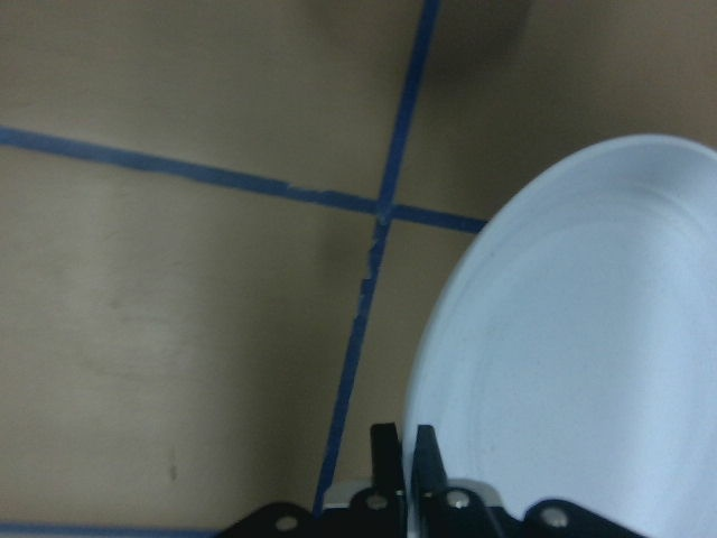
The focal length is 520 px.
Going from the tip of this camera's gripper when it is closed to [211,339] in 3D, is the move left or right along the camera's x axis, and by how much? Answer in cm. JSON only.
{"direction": "left", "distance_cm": 10.8}

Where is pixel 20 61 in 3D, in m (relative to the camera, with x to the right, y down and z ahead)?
(-0.183, -0.113, 0.277)

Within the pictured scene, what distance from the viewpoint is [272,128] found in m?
0.309

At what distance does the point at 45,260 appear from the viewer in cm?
30.1

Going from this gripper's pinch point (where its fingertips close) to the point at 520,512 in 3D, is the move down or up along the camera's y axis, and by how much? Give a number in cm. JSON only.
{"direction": "down", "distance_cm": 3.7}

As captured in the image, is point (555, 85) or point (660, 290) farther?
point (555, 85)

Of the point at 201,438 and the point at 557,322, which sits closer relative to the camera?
the point at 557,322

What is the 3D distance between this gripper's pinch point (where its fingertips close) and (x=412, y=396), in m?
0.022

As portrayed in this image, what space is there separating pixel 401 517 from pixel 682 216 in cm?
17.4

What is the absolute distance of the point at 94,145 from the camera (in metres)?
0.293

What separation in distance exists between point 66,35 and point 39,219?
10.2cm

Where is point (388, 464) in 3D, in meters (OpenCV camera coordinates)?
(0.007, 0.050, 0.133)

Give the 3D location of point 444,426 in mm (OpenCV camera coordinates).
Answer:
(30, 56, 186)

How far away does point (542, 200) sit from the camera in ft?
0.599

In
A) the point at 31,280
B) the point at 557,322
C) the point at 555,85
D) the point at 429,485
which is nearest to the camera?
the point at 429,485

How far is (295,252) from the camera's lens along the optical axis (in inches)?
12.90

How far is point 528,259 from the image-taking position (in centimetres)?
19.3

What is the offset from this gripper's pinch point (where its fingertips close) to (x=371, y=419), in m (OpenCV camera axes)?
(-0.006, 0.047, 0.204)

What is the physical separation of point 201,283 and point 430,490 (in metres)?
0.235

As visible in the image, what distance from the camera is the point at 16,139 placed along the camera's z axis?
28.4 cm

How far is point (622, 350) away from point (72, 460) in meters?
0.324

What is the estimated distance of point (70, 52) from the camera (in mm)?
280

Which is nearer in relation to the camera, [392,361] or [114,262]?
[114,262]

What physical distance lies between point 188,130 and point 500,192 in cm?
19.9

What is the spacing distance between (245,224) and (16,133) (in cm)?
13.2

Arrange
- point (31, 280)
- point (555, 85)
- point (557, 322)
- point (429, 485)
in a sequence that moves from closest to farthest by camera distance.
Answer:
point (429, 485), point (557, 322), point (31, 280), point (555, 85)

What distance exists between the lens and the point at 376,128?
0.321 metres
